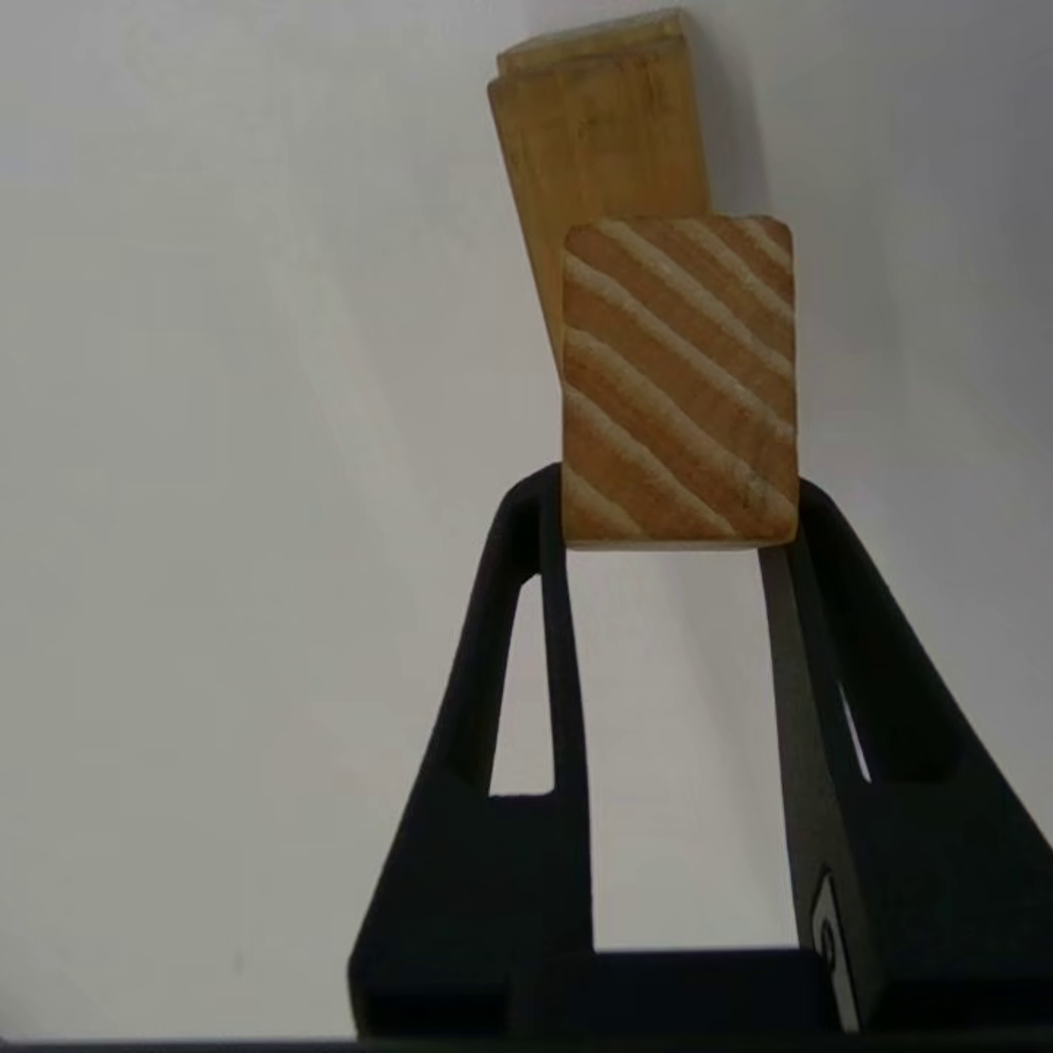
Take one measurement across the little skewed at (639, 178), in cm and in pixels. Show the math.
Physical span ≈ 2.8 cm
Edges: (517, 208), (706, 163)
Span in pixels = √((706 - 517)² + (208 - 163)²) = 194 px
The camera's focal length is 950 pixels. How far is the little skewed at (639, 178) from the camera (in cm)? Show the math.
Depth = focal length × physical span / span in pixels = 950 × 2.8 / 194 = 13.7 cm
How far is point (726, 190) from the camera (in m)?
0.180
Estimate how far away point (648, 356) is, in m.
0.098
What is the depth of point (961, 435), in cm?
20.0
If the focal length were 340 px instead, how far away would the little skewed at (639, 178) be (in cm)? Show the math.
Depth = focal length × physical span / span in pixels = 340 × 2.8 / 194 = 4.9 cm
